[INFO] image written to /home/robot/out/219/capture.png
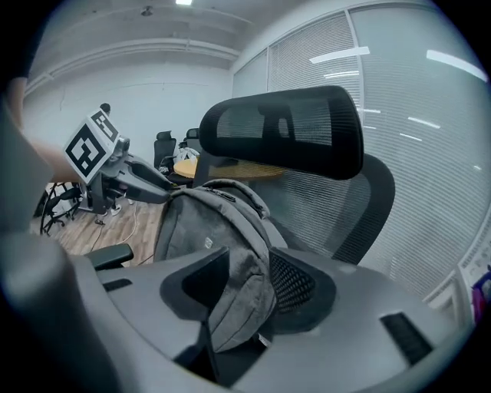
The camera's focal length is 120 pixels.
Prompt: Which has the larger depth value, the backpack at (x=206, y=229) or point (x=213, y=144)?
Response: point (x=213, y=144)

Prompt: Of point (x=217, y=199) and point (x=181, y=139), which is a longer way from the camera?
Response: point (x=181, y=139)

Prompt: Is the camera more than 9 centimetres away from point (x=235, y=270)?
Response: yes

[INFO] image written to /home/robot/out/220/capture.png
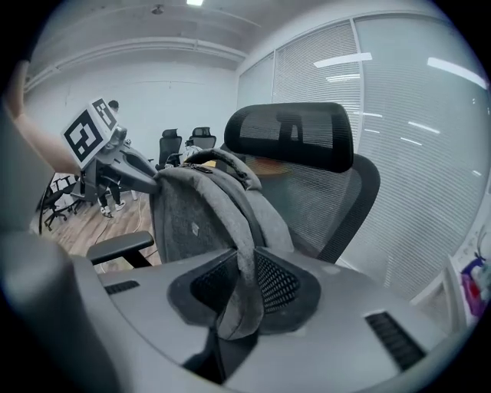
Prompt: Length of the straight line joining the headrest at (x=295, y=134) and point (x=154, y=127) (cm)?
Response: about 268.7 centimetres

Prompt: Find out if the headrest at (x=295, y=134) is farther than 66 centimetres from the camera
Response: no

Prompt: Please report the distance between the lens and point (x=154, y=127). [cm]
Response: about 173.6 centimetres

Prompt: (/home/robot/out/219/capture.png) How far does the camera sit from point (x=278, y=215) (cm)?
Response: about 23.5 centimetres

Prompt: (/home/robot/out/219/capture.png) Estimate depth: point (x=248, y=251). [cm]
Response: about 14.7 centimetres

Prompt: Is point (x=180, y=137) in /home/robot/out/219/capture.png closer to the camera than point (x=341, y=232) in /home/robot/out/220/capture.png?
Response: no

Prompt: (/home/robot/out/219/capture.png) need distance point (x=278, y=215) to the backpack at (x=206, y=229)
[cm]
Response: about 14.7 centimetres

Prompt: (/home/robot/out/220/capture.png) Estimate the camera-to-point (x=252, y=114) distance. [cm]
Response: about 32.1 centimetres

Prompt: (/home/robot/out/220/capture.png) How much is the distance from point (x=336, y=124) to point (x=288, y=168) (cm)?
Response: about 16.3 centimetres

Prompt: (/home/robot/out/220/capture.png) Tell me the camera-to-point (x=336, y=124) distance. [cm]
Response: about 18.6 centimetres

